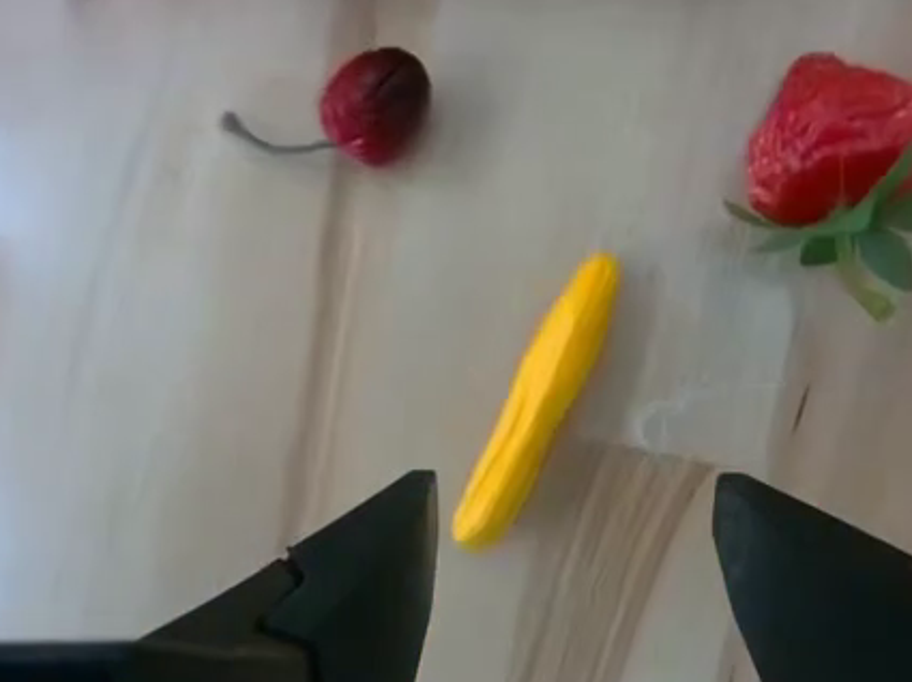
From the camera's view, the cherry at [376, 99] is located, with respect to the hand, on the left.
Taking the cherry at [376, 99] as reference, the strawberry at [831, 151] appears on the right side in the photo.
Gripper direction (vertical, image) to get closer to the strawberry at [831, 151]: up.
